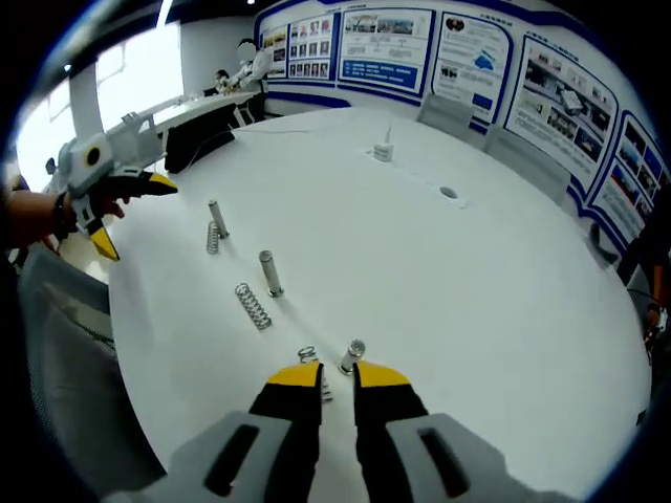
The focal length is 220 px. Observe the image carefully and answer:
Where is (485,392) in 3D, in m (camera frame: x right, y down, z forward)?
(0.148, 0.134, 0.156)

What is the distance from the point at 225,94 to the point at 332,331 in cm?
272.5

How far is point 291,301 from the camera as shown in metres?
0.217

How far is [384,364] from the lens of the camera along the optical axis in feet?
0.593

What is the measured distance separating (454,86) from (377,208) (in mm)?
2001

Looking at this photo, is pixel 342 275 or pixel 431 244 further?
pixel 431 244

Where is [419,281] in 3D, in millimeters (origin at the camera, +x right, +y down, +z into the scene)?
(94, 26, 245)

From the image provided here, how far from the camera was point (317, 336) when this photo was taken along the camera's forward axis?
19.5cm

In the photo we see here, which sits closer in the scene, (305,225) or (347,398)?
(347,398)

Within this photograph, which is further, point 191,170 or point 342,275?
point 191,170

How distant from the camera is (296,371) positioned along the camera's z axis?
0.313 feet

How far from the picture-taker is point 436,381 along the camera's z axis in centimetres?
16.8

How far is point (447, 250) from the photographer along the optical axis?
282 mm

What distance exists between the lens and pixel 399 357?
185 millimetres

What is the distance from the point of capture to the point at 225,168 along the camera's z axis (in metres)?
0.406

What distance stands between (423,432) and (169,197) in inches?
19.58

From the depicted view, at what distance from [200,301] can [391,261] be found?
226 mm

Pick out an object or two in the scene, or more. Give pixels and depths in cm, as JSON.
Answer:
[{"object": "white desk", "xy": [472, 283], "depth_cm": 24.7}]
